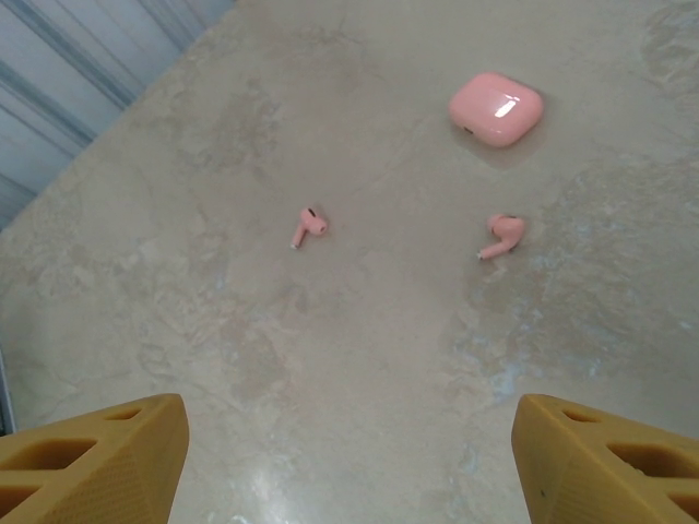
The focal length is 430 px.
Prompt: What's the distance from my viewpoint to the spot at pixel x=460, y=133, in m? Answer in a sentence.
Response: The z-distance from the camera to the spot at pixel x=460, y=133 is 0.311 metres.

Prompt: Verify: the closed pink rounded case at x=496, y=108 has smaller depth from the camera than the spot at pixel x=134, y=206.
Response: Yes.

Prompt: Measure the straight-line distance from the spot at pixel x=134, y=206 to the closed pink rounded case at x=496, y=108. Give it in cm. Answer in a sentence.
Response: The spot at pixel x=134, y=206 and the closed pink rounded case at x=496, y=108 sit about 35.3 centimetres from each other.

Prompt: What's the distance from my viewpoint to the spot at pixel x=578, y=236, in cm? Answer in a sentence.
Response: From where the picture was taken, the spot at pixel x=578, y=236 is about 24.5 centimetres away.

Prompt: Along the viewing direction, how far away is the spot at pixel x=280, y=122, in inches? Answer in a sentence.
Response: From the lens, the spot at pixel x=280, y=122 is about 15.7 inches away.

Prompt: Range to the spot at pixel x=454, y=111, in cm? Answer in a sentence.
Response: The spot at pixel x=454, y=111 has a depth from the camera of 30.2 centimetres.

